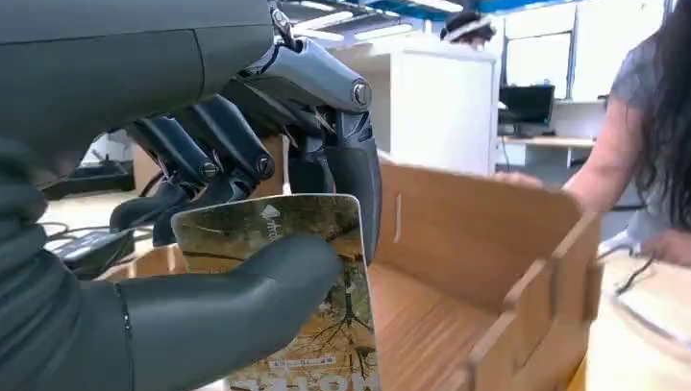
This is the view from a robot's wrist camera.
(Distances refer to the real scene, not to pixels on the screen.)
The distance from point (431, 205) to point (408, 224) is 2.2 centimeters.
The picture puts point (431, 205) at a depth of 25.3 centimeters.
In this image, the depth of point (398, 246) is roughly 27.5 centimeters.
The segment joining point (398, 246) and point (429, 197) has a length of 4.3 centimeters.
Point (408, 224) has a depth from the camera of 26.7 centimeters.
